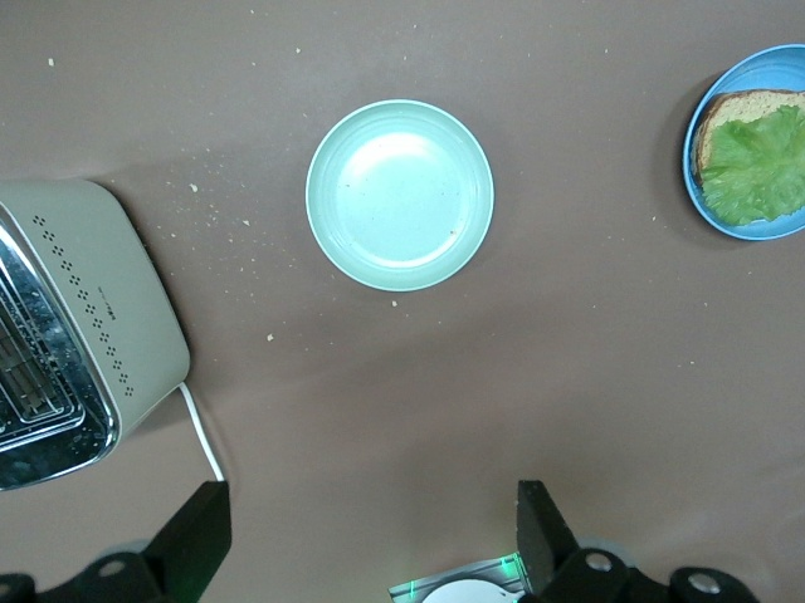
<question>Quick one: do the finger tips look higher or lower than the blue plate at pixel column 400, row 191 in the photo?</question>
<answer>Lower</answer>
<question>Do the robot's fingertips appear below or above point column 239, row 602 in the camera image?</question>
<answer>Above</answer>
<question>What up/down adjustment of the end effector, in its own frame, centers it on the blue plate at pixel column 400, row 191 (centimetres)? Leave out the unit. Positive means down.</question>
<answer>-15.4</answer>
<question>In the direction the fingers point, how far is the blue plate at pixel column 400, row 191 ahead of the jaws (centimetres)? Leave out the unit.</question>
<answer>37.8</answer>
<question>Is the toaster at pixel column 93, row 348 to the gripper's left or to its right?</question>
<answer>left</answer>
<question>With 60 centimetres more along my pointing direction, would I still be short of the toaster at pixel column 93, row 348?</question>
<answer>No</answer>
